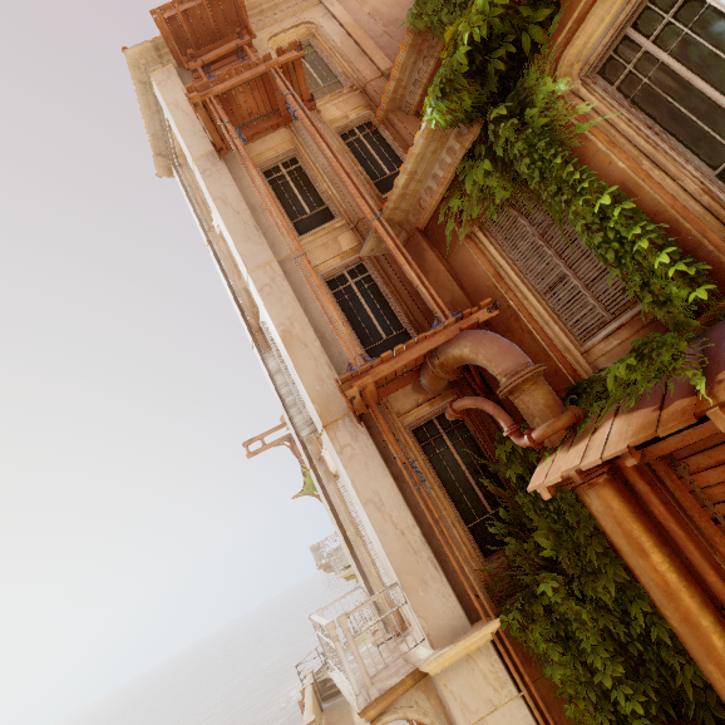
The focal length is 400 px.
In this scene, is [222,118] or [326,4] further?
[326,4]

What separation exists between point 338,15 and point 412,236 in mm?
8891

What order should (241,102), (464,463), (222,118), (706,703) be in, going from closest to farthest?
(706,703), (464,463), (222,118), (241,102)

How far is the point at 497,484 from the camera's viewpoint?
721 centimetres

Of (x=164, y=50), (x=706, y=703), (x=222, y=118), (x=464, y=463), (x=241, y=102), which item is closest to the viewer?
(x=706, y=703)

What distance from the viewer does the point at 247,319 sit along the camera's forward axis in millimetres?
11298

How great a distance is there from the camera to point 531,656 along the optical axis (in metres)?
5.76

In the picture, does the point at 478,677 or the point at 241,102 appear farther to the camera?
the point at 241,102

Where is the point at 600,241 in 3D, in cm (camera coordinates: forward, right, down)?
(484, 291, -148)

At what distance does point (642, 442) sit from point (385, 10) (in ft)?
44.6

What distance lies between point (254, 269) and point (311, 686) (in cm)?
1877

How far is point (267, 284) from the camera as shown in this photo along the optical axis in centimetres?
859

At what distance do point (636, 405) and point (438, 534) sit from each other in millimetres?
3566

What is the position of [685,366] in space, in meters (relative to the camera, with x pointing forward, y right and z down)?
(3.92, 3.20, 0.04)

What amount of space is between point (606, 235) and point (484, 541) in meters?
5.16

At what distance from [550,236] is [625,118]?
1.57 metres

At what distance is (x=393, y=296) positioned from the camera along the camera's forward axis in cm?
855

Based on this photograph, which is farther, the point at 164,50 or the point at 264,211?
the point at 164,50

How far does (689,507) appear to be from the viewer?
480 cm

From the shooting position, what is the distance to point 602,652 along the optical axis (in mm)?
5243

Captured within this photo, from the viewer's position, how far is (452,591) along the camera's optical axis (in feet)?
20.4

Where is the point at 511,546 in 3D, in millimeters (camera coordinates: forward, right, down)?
(6321, 2355, 2900)

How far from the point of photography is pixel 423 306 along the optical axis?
811 centimetres
